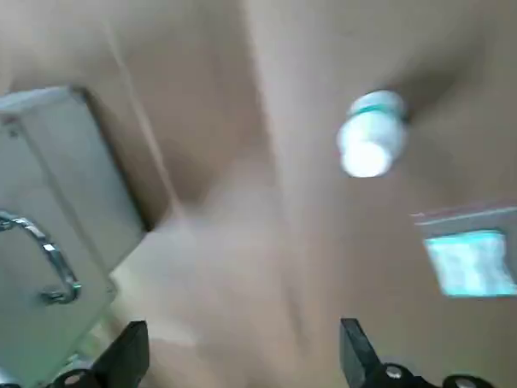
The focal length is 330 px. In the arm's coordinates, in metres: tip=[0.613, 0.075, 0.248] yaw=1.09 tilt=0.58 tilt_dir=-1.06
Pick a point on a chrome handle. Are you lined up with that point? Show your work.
Chrome handle: pixel (2, 221)
Spot straight below the gripper: (337, 133)
Error right in the picture ≈ -0.310 m
Error up in the picture ≈ -0.070 m
Picture right, in the arm's axes = (cos(yaw), sin(yaw)) = (cos(1.09), sin(1.09)) = (0.462, 0.887)
Picture up, in the arm's axes = (-sin(yaw), cos(yaw)) = (-0.887, 0.462)
Move = error right * picture right + error up * picture up = -0.310 * (0.462, 0.887) + (-0.070) * (-0.887, 0.462) = (-0.081, -0.307) m
Goal = tip + move = (0.613, 0.075) + (-0.081, -0.307) = (0.532, -0.232) m
Distance to move = sqrt((-0.081)^2 + (-0.307)^2) = 0.318 m
Lined up (within 0.02 m)? 0.318 >= 0.02, so no
